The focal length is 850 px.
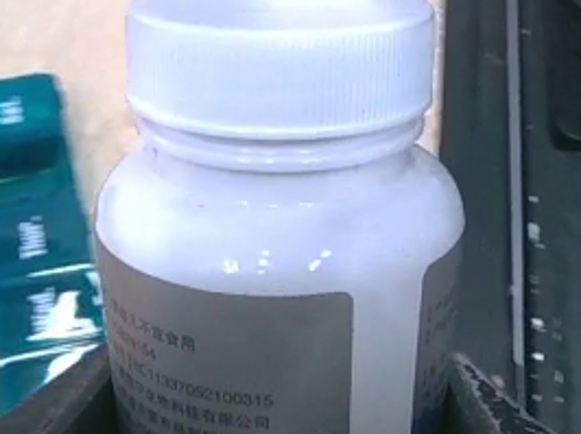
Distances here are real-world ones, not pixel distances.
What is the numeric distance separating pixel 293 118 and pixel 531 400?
0.250 m

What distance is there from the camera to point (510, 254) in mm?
351

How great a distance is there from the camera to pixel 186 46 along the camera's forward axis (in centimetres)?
9.4

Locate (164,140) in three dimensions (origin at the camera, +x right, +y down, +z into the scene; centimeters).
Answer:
(-1.5, -0.9, 10.0)

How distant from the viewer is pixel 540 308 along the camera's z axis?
1.092 feet

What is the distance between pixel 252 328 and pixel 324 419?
1.6 centimetres

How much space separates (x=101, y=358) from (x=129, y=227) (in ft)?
0.126

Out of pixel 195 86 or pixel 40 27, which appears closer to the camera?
pixel 195 86

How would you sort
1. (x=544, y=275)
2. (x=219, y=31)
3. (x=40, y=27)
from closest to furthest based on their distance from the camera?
(x=219, y=31) → (x=544, y=275) → (x=40, y=27)

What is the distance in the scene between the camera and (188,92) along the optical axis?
0.096 metres

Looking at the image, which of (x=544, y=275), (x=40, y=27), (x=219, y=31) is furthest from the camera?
(x=40, y=27)

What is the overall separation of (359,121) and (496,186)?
11.21 inches

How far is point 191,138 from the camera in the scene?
3.87 inches

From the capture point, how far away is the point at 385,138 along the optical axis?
100 millimetres

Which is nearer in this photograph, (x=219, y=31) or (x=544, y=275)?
(x=219, y=31)

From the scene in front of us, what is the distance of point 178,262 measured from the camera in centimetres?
10.0

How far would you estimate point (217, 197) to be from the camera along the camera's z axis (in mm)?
100

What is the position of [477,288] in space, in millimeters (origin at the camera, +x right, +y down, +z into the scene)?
(75, 29, 340)

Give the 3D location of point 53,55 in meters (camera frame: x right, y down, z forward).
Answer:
(-0.102, -0.070, 0.372)

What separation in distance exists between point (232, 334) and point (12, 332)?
7.96 inches

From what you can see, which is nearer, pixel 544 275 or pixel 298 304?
pixel 298 304

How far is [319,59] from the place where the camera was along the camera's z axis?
92mm
